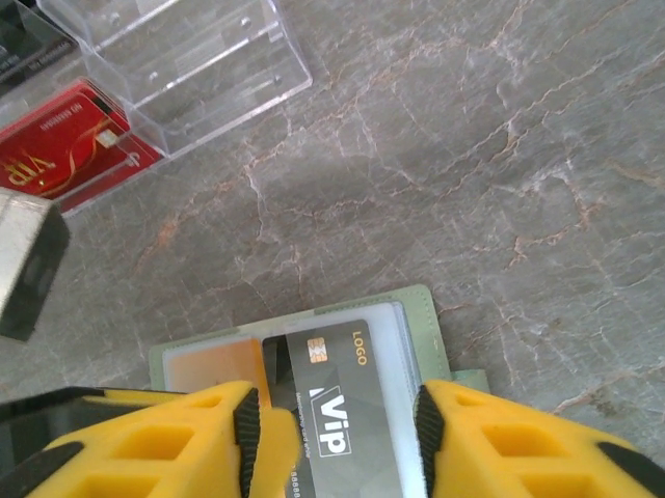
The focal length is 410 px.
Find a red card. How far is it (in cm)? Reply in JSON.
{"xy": [62, 157], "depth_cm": 23.2}
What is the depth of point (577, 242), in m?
0.178
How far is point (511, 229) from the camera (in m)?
0.187
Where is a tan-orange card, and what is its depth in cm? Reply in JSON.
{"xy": [209, 365], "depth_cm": 21.3}
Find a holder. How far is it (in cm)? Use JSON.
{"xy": [421, 316], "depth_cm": 19.0}
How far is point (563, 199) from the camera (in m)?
0.183
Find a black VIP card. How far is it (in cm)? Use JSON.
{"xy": [338, 405], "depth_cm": 19.0}
